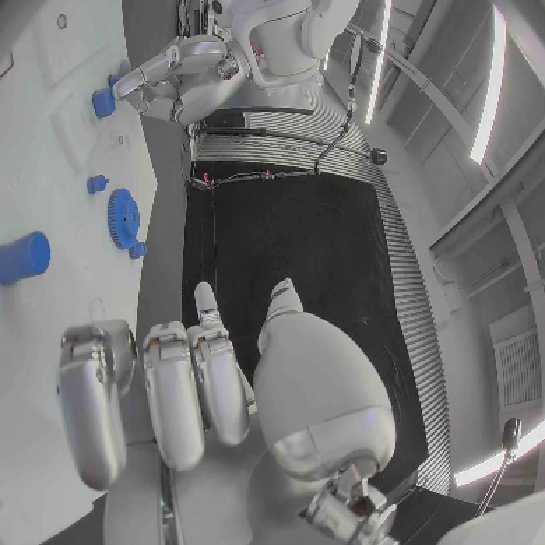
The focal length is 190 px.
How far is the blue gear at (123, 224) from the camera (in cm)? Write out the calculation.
Real size ≈ 6.1 cm
Endpoints: (123, 189), (123, 249)
Size in pixels = 249 - 189 = 60 px
Distance from the camera = focal length × real size / size in pixels = 190 × 6.1 / 60 = 19.3 cm
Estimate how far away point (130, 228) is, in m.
0.192
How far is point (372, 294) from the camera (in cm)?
109.6
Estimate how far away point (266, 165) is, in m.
1.042
